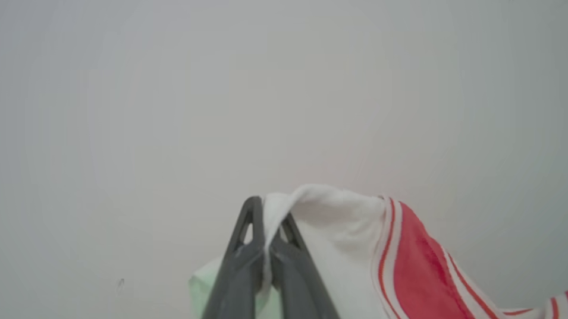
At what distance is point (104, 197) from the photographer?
0.280m

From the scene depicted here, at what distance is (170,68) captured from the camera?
290 millimetres

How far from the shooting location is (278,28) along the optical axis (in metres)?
0.304

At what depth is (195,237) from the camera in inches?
11.77

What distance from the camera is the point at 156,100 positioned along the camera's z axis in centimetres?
28.9

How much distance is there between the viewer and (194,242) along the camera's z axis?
299 mm

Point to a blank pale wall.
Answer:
(124, 104)

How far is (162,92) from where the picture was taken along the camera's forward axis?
0.290m
